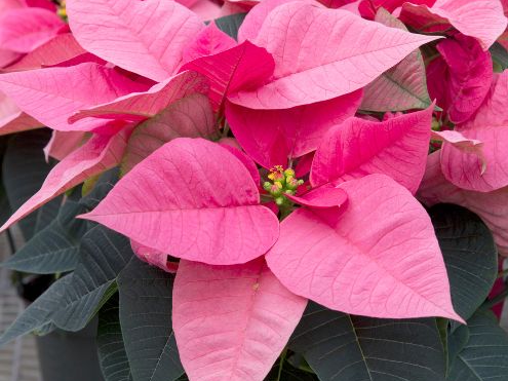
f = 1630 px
Find the depth of the green leaf at (377,375). ~0.926 m
Say the depth of the pink leaf at (323,55). ~0.963 m
